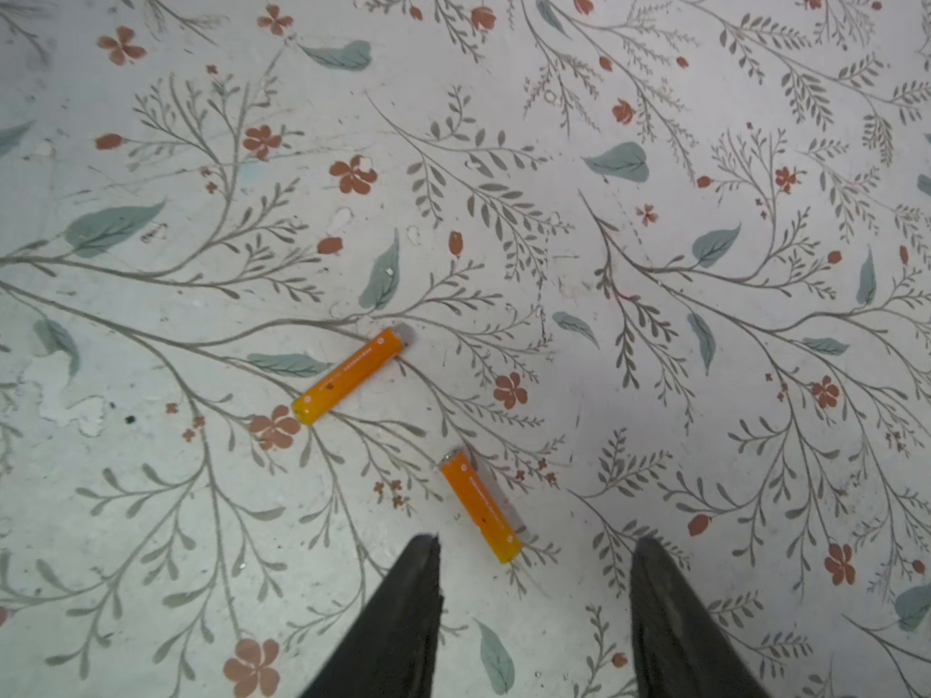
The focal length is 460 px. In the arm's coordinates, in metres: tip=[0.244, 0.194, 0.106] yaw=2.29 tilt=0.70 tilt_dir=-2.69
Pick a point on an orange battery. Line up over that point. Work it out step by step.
Orange battery: pixel (464, 479)
Where the gripper would land: (480, 490)
Error right in the picture ~ -0.007 m
Error up in the picture ~ 0.005 m
Picture right, in the arm's axes = (cos(yaw), sin(yaw)) = (cos(2.29), sin(2.29)) = (-0.659, 0.752)
Picture up, in the arm's axes = (-sin(yaw), cos(yaw)) = (-0.752, -0.659)
Move = error right * picture right + error up * picture up = -0.007 * (-0.659, 0.752) + 0.005 * (-0.752, -0.659) = (0.001, -0.009) m
New position = tip + move = (0.244, 0.194) + (0.001, -0.009) = (0.245, 0.185) m
Length of the move = sqrt(0.001**2 + (-0.009)**2) = 0.009 m
Lined up before the move (within 0.02 m)? 0.009 < 0.02, so yes
